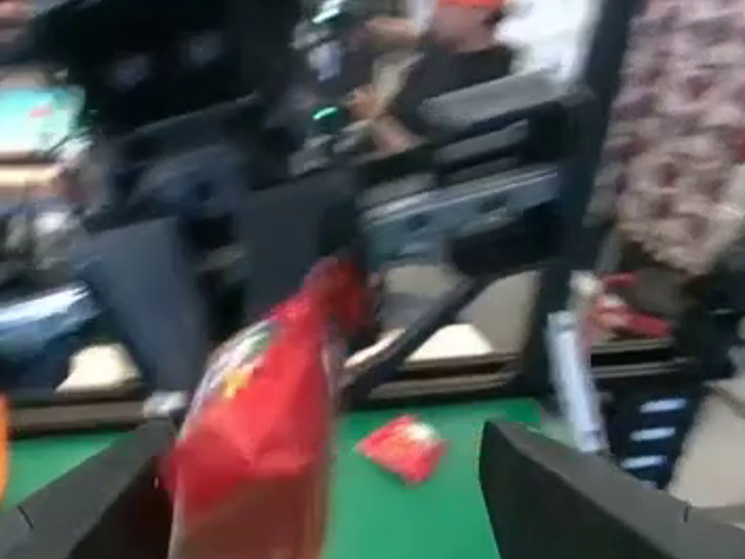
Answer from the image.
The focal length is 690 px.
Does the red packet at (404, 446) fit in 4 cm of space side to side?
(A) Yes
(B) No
(B)
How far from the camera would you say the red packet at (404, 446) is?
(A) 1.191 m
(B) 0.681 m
(B)
